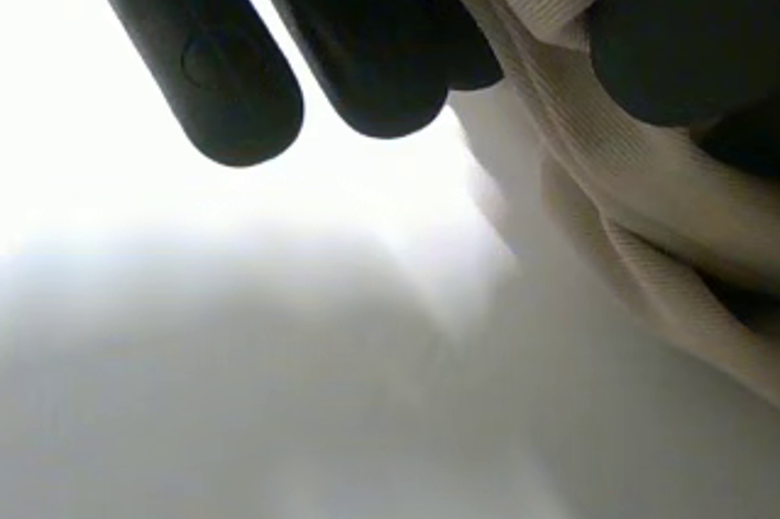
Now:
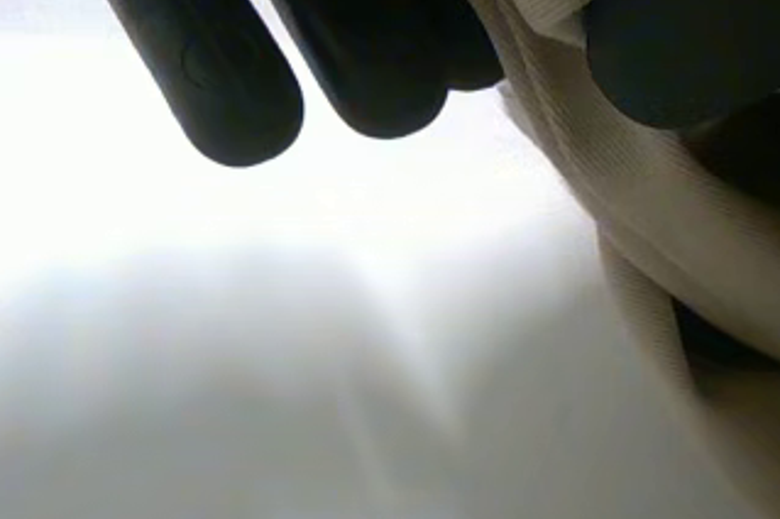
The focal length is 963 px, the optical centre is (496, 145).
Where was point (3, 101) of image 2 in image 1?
out of view
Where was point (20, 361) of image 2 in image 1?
out of view
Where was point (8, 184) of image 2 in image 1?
out of view
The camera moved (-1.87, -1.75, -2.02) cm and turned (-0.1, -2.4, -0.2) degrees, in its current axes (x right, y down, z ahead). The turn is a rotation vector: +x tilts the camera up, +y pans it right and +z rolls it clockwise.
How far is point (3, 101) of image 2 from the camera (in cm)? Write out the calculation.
In image 1: out of view, so can't triangulate
Depth by eye ~ 45.9 cm
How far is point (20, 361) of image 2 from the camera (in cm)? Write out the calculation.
In image 1: out of view, so can't triangulate
Depth by eye ~ 32.4 cm
